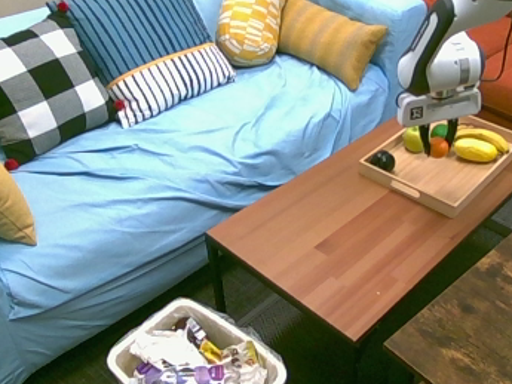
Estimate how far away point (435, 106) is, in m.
1.357
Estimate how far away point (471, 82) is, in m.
1.210
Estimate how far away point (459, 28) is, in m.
1.047
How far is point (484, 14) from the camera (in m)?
1.012
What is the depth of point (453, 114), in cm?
137.9
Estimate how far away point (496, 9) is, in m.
1.001
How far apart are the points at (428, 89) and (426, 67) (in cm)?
5.8
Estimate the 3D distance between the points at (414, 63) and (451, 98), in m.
0.224
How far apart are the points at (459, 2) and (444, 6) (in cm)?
2.8
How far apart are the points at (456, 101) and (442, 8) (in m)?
0.361
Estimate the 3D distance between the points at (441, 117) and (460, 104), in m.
0.054
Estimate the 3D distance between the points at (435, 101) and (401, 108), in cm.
7.9
